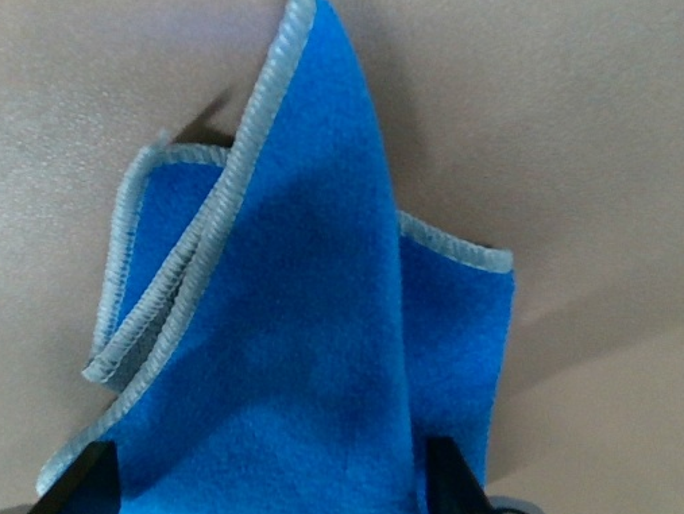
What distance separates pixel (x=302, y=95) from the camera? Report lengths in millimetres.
117 mm
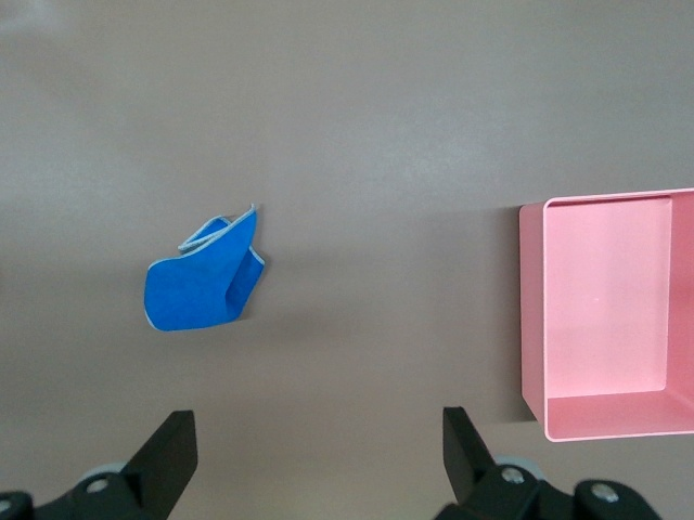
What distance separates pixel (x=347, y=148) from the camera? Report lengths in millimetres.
602 mm
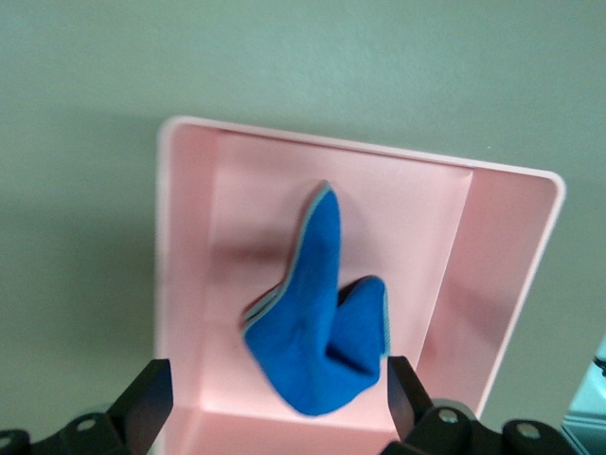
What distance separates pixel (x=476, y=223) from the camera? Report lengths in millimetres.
307 mm
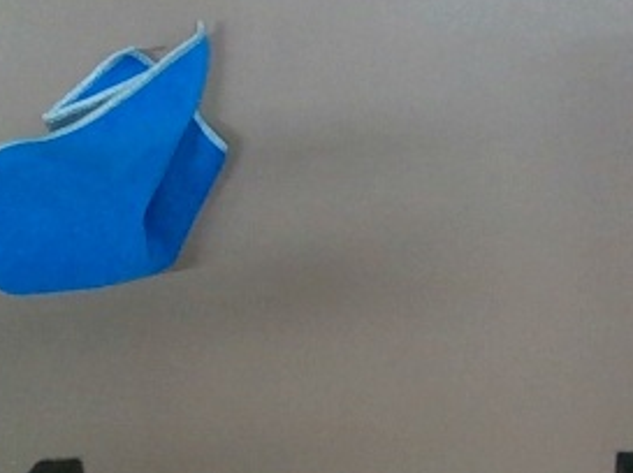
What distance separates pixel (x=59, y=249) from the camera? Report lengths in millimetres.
647 mm
